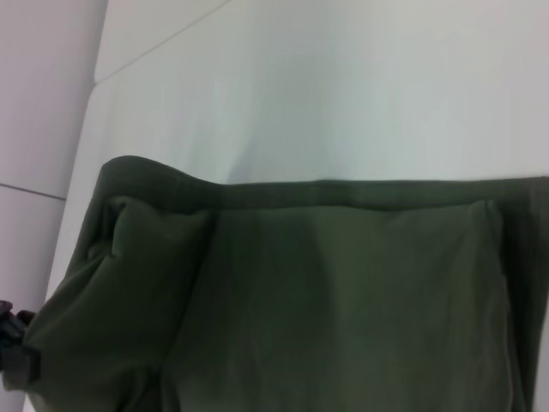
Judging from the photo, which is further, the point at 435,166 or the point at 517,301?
the point at 435,166

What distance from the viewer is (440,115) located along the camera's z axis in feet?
1.050

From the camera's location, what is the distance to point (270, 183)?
16.76 inches

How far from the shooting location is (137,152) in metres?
0.681

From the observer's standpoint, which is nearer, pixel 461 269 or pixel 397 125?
pixel 461 269

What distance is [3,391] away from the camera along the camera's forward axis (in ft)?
2.774

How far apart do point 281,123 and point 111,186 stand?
0.150 metres

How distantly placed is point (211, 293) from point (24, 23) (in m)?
0.681

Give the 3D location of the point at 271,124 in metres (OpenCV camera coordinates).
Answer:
(-0.008, -0.073, 0.456)

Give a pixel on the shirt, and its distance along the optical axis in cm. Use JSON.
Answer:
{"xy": [327, 300], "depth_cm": 35.2}

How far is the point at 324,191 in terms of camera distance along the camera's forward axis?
1.235 feet

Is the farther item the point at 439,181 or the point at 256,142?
the point at 256,142

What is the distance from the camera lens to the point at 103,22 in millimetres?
941

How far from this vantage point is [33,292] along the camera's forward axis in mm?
877

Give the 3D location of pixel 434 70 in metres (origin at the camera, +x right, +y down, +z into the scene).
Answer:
(0.098, -0.087, 0.332)

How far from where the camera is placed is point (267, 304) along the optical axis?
39.7 centimetres

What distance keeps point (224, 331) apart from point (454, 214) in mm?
212

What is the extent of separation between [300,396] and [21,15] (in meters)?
0.815
